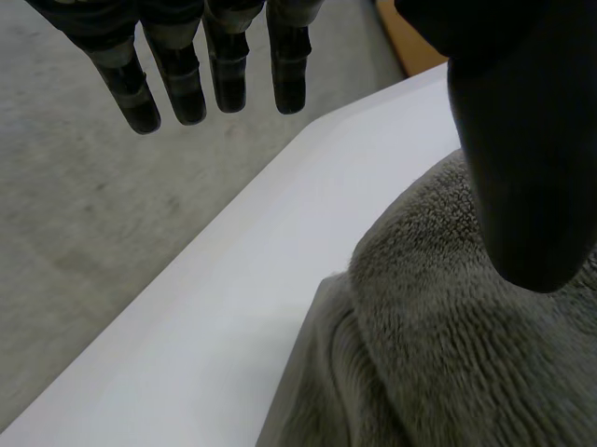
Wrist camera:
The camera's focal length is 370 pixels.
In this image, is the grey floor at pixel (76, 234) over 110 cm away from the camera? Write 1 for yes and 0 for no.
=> 0
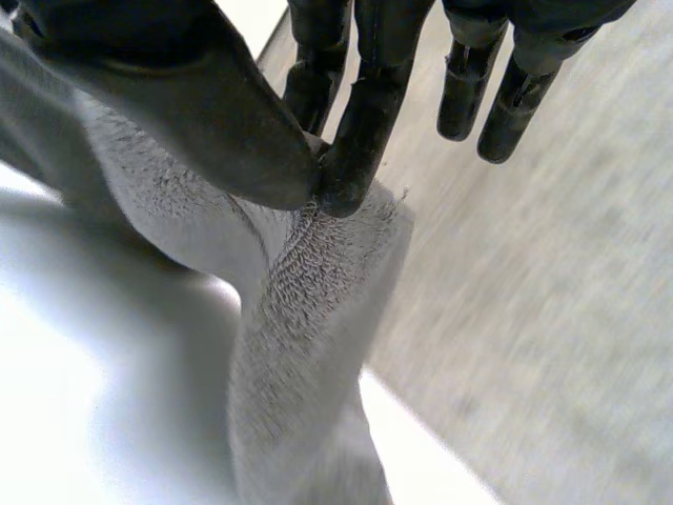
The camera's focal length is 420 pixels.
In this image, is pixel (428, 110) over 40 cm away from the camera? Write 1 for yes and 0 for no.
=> 1
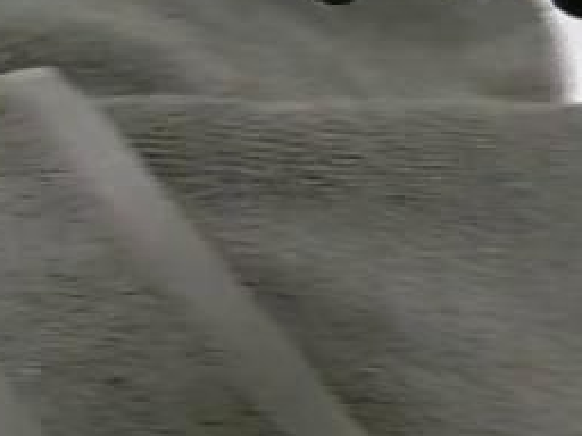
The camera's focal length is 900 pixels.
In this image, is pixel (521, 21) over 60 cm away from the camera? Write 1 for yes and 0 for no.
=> 0
